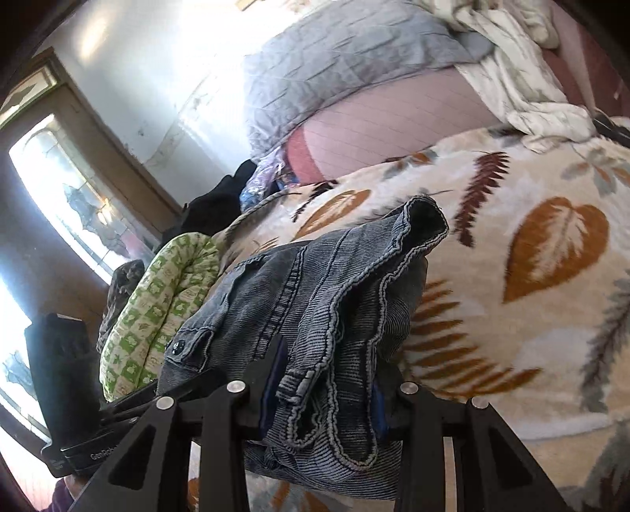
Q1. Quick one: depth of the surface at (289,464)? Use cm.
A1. 8.2

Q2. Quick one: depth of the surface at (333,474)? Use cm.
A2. 7.2

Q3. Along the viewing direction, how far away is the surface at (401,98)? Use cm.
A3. 38.1

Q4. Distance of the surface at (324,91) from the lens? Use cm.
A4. 42.7

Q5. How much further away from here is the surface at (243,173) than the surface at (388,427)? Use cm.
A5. 80.7

